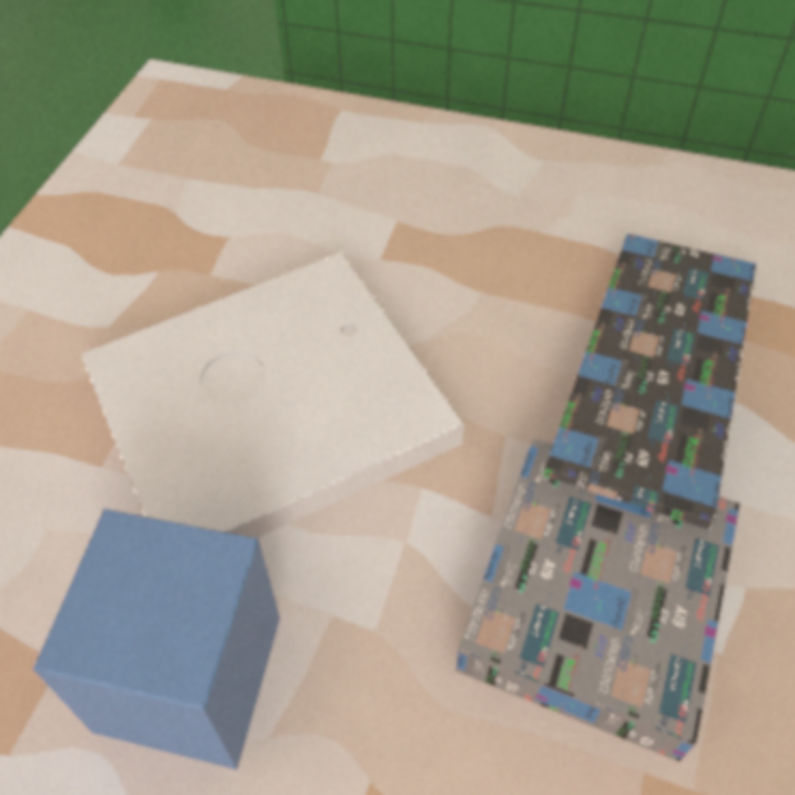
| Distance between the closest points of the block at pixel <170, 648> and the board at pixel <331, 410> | 0.8 cm |
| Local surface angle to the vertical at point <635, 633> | 90 degrees |
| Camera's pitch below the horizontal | 54 degrees |
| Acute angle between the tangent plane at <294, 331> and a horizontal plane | 0 degrees |
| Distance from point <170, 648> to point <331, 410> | 16.1 cm |
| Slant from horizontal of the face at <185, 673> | 0 degrees |
